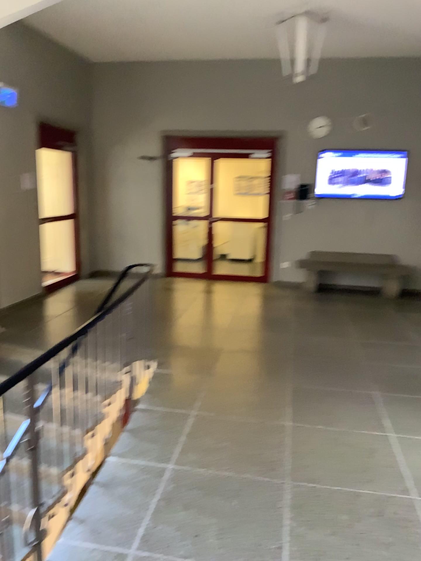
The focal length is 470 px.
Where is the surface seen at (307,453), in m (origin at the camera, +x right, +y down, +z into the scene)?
(0.60, 1.10, 2.87)

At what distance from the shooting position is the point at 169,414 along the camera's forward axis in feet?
10.9

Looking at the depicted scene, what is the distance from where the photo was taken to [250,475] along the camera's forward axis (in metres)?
2.64

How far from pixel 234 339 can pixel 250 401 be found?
1358 mm

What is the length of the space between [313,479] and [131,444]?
3.64 ft

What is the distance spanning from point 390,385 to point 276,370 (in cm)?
95

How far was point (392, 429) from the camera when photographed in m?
3.18

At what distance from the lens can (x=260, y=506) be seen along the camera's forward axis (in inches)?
94.3

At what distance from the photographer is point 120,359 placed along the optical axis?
4438 mm

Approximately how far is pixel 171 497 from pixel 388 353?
9.62ft

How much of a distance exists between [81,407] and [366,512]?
2478 millimetres

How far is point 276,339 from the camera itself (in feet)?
16.1

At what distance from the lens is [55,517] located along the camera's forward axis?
202 centimetres

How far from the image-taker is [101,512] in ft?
7.60

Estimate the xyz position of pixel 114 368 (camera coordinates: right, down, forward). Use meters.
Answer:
(-0.89, 0.87, 4.33)

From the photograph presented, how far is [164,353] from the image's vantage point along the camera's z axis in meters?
4.48

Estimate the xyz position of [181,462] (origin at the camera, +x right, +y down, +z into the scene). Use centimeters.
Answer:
(-16, 111, 275)
